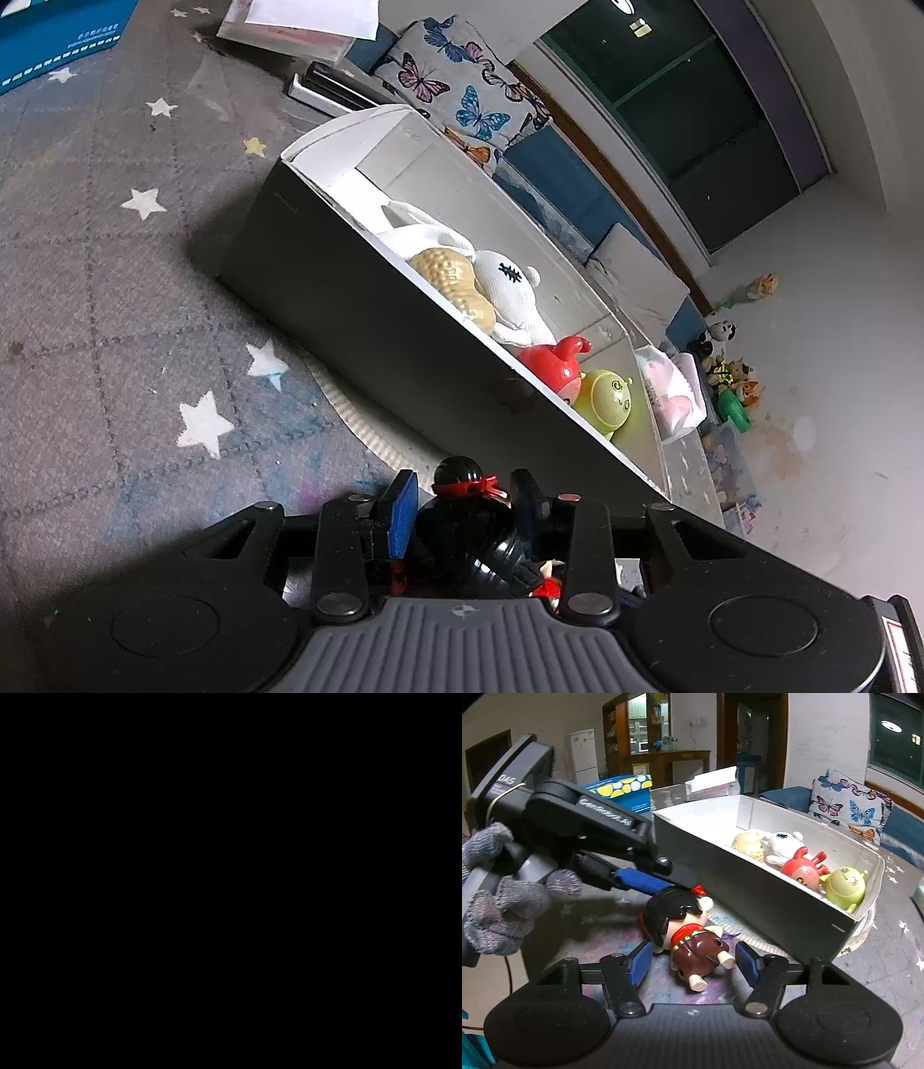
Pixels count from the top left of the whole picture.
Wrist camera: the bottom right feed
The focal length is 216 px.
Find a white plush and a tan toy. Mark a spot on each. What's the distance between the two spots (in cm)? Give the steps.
White plush: at (782, 843), depth ≈ 26.8 cm
Tan toy: at (748, 843), depth ≈ 27.0 cm
Offset across the image ≈ 4.9 cm
Depth offset = 27.0 - 26.8 = 0.2 cm
Straight-line distance = √(offset across the image² + depth offset²) = √(4.9² + 0.2²) = 4.9 cm
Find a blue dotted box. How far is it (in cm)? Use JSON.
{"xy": [627, 791], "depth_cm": 42.8}
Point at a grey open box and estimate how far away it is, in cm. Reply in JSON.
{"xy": [765, 901], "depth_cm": 18.6}
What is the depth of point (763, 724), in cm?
280.0
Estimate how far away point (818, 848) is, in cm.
29.3
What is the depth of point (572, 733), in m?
2.666
